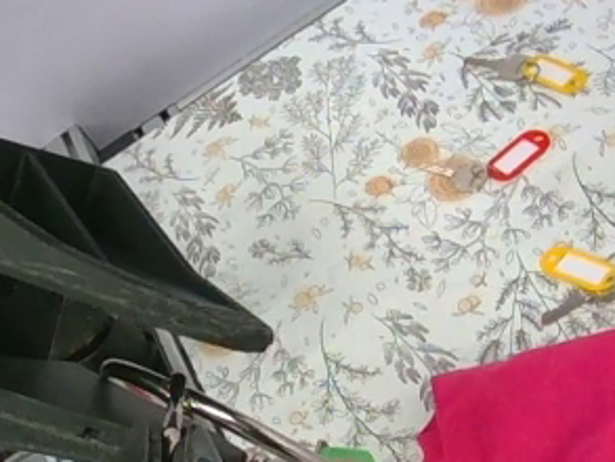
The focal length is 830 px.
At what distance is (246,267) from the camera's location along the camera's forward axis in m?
0.637

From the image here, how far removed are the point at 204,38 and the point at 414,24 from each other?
0.698ft

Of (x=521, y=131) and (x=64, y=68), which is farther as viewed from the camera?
(x=64, y=68)

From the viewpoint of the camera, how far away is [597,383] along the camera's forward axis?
0.477 meters

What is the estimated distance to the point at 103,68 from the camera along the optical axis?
0.801 metres

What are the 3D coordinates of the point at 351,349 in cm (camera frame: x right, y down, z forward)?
(2.9, 8.1, 56.3)

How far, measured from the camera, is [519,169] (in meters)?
0.607

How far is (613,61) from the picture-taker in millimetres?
638

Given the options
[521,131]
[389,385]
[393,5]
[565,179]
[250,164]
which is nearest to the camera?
[389,385]

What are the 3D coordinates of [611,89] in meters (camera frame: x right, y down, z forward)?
(0.207, -0.095, 0.624)

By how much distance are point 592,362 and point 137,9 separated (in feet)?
1.690

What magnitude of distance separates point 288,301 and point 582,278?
194 millimetres

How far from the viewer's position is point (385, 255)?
60.2 cm

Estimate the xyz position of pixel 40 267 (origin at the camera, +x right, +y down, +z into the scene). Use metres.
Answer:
(-0.051, 0.007, 0.154)

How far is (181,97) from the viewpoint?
0.853m

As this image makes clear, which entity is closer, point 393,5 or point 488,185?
point 488,185

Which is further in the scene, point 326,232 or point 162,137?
point 162,137

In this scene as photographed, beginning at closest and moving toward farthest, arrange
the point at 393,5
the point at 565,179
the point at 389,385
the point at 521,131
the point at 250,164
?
the point at 389,385 < the point at 565,179 < the point at 521,131 < the point at 250,164 < the point at 393,5

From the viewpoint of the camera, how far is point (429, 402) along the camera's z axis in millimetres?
522

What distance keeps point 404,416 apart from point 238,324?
0.385 m

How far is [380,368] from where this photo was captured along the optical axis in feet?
1.798

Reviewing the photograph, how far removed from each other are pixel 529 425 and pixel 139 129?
1.613 feet

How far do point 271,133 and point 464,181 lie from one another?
17.9cm
